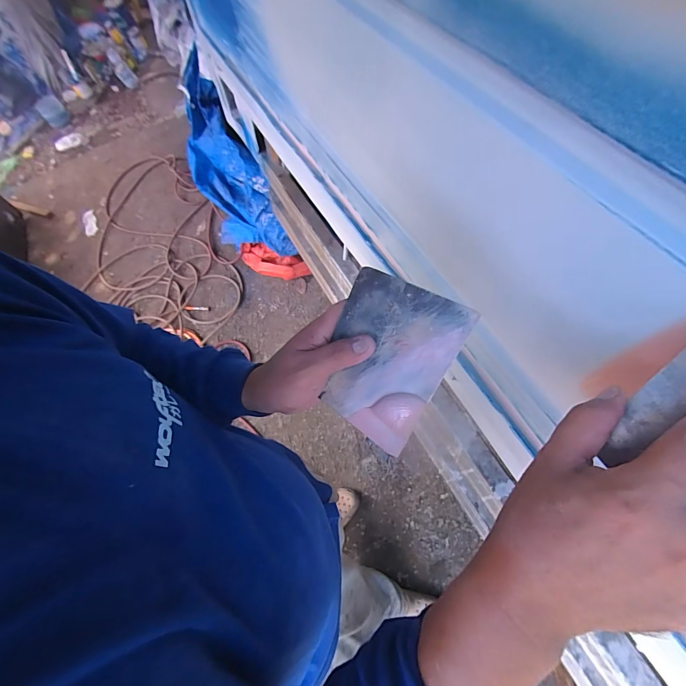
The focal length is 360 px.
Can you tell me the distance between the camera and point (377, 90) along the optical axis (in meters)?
0.408

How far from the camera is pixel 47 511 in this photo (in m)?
0.188

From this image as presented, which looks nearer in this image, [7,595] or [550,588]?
[7,595]

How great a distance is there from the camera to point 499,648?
19.3cm

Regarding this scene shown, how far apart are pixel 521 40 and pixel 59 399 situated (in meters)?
0.369

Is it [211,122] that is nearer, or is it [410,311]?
[410,311]

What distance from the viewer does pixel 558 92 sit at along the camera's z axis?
0.728ft

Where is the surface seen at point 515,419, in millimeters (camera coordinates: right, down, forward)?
(206, 91, 427)

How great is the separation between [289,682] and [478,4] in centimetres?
56.4

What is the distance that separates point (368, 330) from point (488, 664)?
219mm

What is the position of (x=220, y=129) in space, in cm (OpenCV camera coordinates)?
(-51.2, -89.0, 149.3)

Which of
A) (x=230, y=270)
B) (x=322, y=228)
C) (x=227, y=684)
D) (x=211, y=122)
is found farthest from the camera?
(x=230, y=270)

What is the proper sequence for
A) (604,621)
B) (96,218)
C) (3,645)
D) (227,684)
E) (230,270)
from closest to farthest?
(3,645), (604,621), (227,684), (230,270), (96,218)

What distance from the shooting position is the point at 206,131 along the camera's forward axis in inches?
60.29

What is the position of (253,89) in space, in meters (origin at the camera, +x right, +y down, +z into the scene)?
(-0.207, -0.584, 0.824)

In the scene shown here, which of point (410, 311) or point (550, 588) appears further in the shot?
point (410, 311)

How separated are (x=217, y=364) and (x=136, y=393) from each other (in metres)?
0.090

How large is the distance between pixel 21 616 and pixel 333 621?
1.171 ft

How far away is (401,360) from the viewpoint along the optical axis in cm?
29.1

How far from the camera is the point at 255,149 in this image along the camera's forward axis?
1205 mm

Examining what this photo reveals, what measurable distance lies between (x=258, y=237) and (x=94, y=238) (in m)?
1.262

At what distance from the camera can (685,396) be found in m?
0.197

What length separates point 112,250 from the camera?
2191 mm
